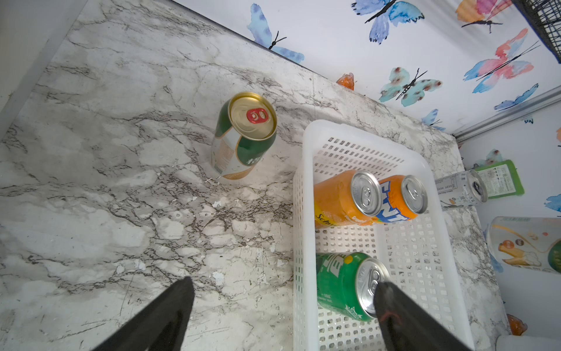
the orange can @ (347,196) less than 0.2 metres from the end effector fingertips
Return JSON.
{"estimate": true}
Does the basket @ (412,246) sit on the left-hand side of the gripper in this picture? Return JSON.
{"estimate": false}
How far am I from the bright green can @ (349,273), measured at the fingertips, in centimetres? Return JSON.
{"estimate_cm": 13.4}
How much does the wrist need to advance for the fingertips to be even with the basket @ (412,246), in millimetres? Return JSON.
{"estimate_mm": 186}
